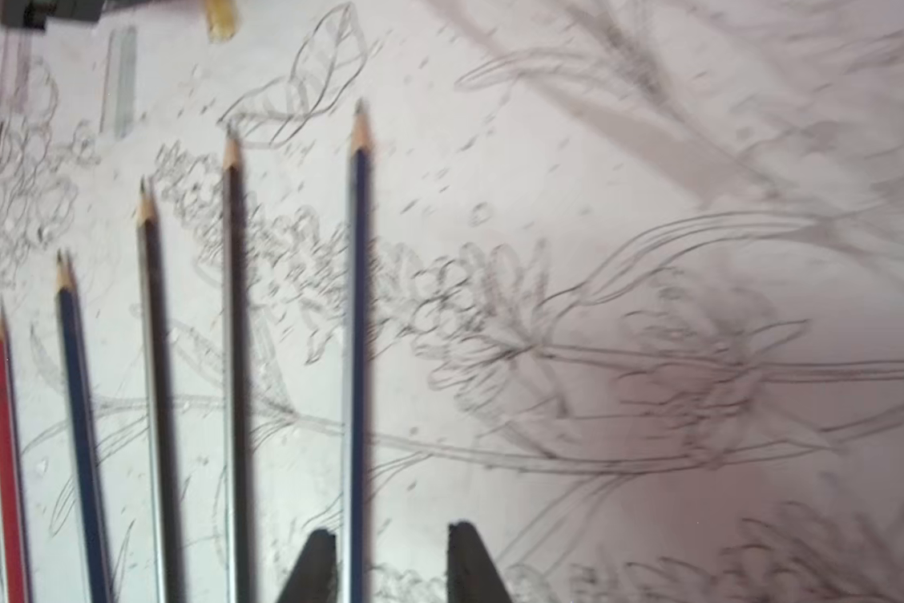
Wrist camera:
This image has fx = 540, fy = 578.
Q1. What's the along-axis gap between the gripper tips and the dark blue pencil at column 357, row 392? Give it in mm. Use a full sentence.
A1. The dark blue pencil at column 357, row 392 lies ahead of the gripper tips, along the gripper axis, by 71 millimeters.

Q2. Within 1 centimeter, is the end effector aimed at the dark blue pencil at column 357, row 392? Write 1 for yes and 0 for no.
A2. 0

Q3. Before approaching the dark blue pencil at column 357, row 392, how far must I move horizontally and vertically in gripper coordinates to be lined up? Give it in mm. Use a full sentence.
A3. Aligning the claw with the dark blue pencil at column 357, row 392 in the gripper frame takes 11 millimeters left and 25 millimeters down.

